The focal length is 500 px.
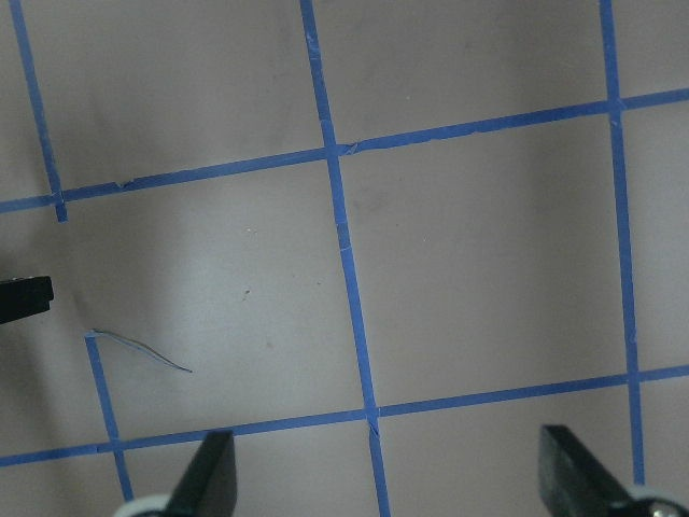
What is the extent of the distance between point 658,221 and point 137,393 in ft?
1.616

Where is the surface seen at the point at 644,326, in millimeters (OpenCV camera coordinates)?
(265, 61, 444)

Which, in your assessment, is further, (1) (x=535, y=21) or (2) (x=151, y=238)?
(2) (x=151, y=238)

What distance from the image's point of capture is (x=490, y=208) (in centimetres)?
43.2

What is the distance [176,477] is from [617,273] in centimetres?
45.1

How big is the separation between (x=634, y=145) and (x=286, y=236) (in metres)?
0.305

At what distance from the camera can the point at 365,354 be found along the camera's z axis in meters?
0.457

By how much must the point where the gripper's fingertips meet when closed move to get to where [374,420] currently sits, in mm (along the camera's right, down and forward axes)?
(14, 93, 307)

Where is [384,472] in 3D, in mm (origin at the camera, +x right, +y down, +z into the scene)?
(36, 203, 476)

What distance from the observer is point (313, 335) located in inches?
17.94

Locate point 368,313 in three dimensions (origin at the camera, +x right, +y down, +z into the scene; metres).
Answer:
(0.020, 0.050, 0.451)

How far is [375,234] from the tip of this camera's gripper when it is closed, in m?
0.290

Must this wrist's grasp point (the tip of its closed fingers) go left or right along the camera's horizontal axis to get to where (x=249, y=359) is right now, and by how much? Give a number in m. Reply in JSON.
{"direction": "left", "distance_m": 0.102}

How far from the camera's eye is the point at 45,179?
440 millimetres

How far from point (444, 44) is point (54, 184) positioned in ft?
1.170

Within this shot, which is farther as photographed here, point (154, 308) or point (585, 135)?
point (154, 308)

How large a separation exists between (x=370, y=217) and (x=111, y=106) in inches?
9.52

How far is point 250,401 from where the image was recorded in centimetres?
46.8

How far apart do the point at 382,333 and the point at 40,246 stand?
0.318 metres

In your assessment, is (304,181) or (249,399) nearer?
(304,181)

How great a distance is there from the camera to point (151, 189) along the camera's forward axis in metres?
0.439

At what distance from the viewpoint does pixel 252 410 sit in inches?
18.49

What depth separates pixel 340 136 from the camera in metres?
0.426

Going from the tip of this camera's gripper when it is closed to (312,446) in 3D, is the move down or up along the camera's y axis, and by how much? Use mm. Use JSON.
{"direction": "down", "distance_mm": 120}

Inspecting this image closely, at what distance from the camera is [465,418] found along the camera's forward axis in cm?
46.4
